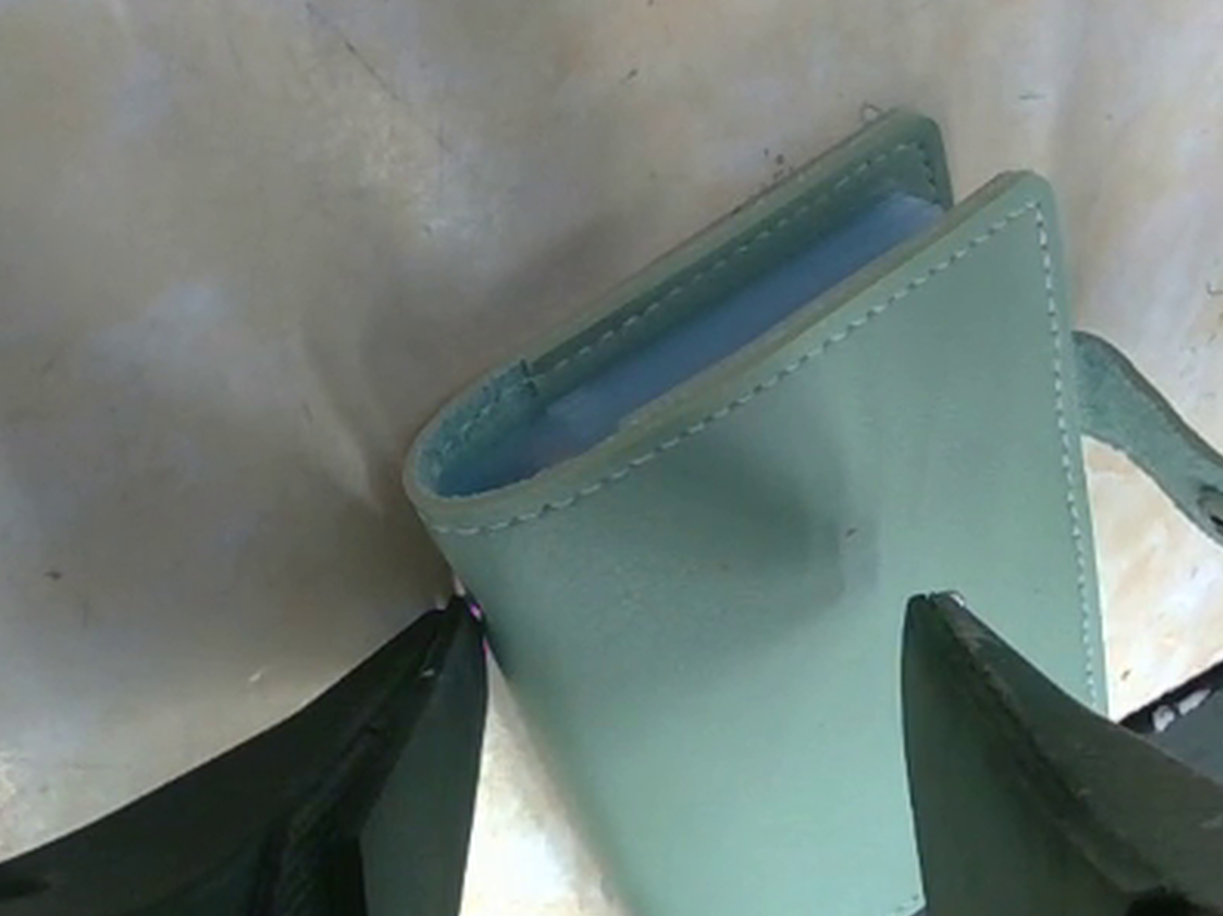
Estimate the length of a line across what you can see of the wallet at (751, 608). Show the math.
Real span ≈ 7.4 cm
Edge pixels: (539, 747), (1081, 394)
Span in pixels = sqrt((1081 - 539)^2 + (747 - 394)^2) = 647 px
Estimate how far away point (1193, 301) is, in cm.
21.0
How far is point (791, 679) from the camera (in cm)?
15.6
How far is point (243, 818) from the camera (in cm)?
8.5
